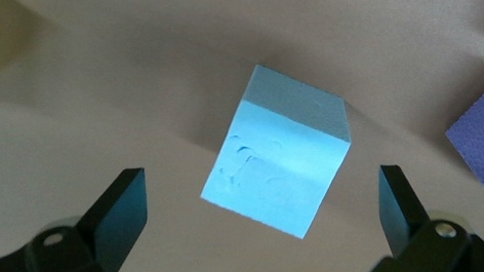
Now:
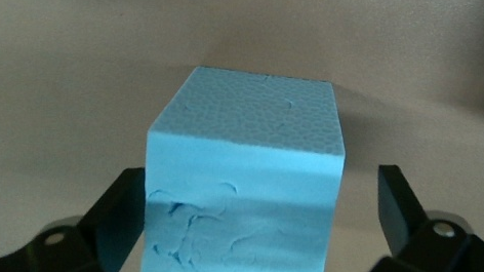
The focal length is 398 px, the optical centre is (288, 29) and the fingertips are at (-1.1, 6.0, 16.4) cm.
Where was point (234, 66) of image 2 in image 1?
[281, 71]
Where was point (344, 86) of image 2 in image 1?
[350, 103]
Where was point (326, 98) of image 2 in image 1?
[340, 107]
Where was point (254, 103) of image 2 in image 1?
[297, 98]
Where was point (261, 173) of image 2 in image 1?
[299, 141]
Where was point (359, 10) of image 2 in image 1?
[374, 56]
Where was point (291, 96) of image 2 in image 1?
[319, 101]
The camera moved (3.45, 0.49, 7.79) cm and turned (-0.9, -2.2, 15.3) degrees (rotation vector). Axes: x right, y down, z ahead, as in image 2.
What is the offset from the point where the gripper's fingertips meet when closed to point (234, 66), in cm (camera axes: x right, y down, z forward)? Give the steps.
Match in image 1: (281, 71)
Lens distortion: small
Without the rotation = (281, 71) rotated by (0.9, 2.2, -15.3) degrees = (307, 63)
Disparity in x = 307 - 234 = 73 px
Pixels from centre = 307 - 288 = 19 px
Depth = (focal length · move right - pixels from centre · move ahead) / disparity = (398 · 3.45 - 19 · 7.79) / 73 = (1373.1 - 148.01) / 73 = 1225.09 / 73 = 16.8 cm
Right of the camera = (x - centre x) · depth / focal length = (234 - 288) · 16.8 / 398 = -2.3 cm
Down from the camera = (y - centre y) · depth / focal length = (66 - 29) · 16.8 / 398 = 1.6 cm
Offset = (right, down, depth) - fingertips = (-2.3, 1.6, 16.8) - (-1.1, 6.0, 16.4) = (-1.2, -4.4, 0.4) cm
Would the fingertips close on that exact spot? no
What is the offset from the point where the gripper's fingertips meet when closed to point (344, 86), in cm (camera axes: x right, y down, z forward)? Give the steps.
Match in image 1: (350, 103)
Lens distortion: small
Without the rotation = (350, 103) rotated by (0.9, 2.2, -15.3) degrees = (382, 76)
Disparity in x = 382 - 344 = 38 px
Pixels from centre = 382 - 288 = 94 px
Depth = (focal length · move right - pixels from centre · move ahead) / disparity = (398 · 3.45 - 94 · 7.79) / 38 = (1373.1 - 732.26) / 38 = 640.84 / 38 = 16.9 cm
Right of the camera = (x - centre x) · depth / focal length = (344 - 288) · 16.9 / 398 = 2.4 cm
Down from the camera = (y - centre y) · depth / focal length = (86 - 29) · 16.9 / 398 = 2.4 cm
Offset = (right, down, depth) - fingertips = (2.4, 2.4, 16.9) - (-1.1, 6.0, 16.4) = (3.5, -3.6, 0.5) cm
Would the fingertips close on that exact spot? no
